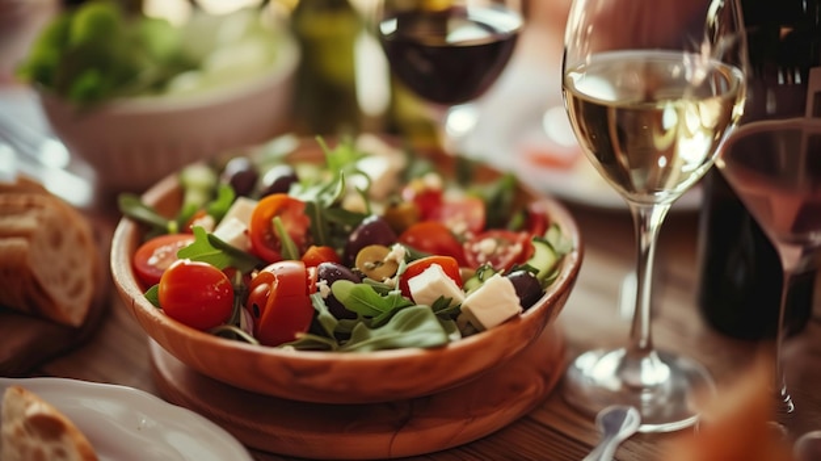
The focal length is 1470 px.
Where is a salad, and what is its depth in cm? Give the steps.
Position in the image: (344, 250)
Endpoints: (139, 246), (568, 250)
Span in the image = sqrt((568 - 139)**2 + (250 - 246)**2) = 429 px
Actual span ~ 22.2 cm
Depth = focal length * actual span / span in the image = 1470 * 22.2 / 429 = 76.1 cm
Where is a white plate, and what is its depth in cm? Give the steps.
Position in the image: (542, 135)
Endpoints: (489, 91), (694, 209)
Span in the image = sqrt((694 - 489)**2 + (209 - 91)**2) = 237 px
Actual span ~ 16.7 cm
Depth = focal length * actual span / span in the image = 1470 * 16.7 / 237 = 103.6 cm
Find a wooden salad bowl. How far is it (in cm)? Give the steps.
Position in the image: (342, 364)
Endpoints: (134, 317), (543, 329)
Span in the image = sqrt((543 - 134)**2 + (329 - 317)**2) = 409 px
Actual span ~ 18.8 cm
Depth = focal length * actual span / span in the image = 1470 * 18.8 / 409 = 67.6 cm
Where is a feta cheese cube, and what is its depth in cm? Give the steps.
Position in the image: (491, 304)
Endpoints: (467, 319), (514, 288)
Span in the image = sqrt((514 - 467)**2 + (319 - 288)**2) = 56 px
Actual span ~ 2.7 cm
Depth = focal length * actual span / span in the image = 1470 * 2.7 / 56 = 70.9 cm
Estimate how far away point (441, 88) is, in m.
0.89
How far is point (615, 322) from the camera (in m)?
0.83
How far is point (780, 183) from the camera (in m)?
0.70
